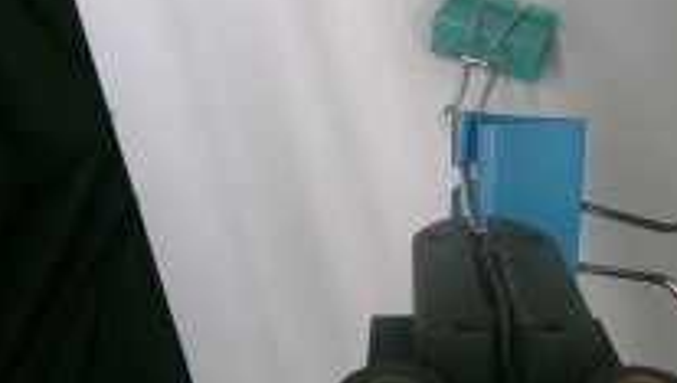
[request] Is the spot at (96, 37) nearer the camera than the spot at (80, 145), or is it the reverse? Return JSON.
[reply] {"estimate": "spot at (96, 37)"}
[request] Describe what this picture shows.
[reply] A dark gripper is at a blue binder clip, with a green binder clip just beyond it, on a white surface beside a black area.
[request] How far away from the viewer does the spot at (197, 322) sit (m)? A rough figure will do. Return JSON.
[reply] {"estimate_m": 0.29}
[request] From this vantage point, how far off is the spot at (230, 309) (m)? A rough figure will do. Return JSON.
[reply] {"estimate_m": 0.29}
[request] Give me the depth of the blue binder clip at (531, 175). Use m. A rough figure will do. Return JSON.
[reply] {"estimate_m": 0.13}
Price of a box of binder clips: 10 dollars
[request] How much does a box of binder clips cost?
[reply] A box of binder clips costs 10 dollars.
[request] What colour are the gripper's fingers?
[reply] Black or dark grey
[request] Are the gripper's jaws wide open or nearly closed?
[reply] The gripper's jaws are nearly closed.
